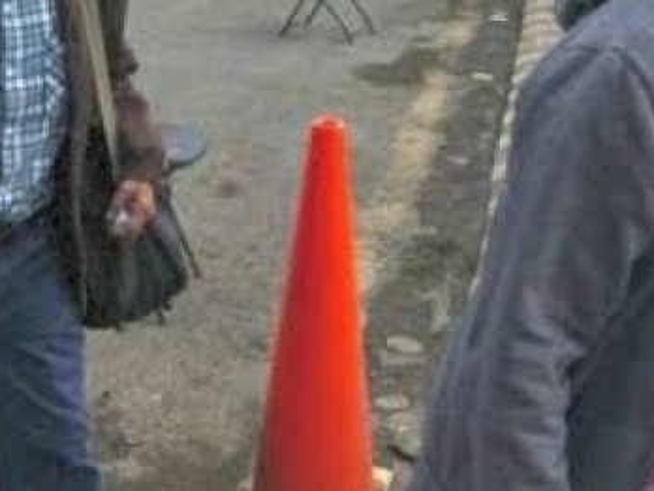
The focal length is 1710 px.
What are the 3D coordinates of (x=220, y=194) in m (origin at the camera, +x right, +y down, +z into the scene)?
(-0.43, -0.21, 6.89)

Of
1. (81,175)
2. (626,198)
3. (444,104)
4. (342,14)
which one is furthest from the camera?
(342,14)

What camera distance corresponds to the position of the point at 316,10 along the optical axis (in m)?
11.1

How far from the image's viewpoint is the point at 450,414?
6.27 ft

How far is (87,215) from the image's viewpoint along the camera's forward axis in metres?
3.03

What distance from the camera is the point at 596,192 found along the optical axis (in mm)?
1746

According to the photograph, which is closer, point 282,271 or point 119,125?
point 119,125

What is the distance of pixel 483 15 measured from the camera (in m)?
11.6

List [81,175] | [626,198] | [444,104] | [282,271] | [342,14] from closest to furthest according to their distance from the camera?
[626,198], [81,175], [282,271], [444,104], [342,14]

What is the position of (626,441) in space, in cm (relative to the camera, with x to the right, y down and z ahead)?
(32, 21, 189)

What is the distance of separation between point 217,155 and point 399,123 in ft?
3.87

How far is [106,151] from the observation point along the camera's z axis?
3.02 meters

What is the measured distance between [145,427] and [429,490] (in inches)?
105

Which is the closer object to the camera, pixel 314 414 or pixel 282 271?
pixel 314 414

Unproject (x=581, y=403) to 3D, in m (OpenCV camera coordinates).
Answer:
(0.28, 0.17, 1.89)

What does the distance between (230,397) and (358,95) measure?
14.2 ft

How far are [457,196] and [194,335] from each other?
6.76 feet

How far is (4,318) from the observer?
2967mm

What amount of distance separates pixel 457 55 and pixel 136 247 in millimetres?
7253

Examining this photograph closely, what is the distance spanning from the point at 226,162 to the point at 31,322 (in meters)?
4.44

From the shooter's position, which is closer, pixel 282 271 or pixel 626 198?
pixel 626 198

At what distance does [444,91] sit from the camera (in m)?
9.17

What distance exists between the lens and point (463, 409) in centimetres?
187
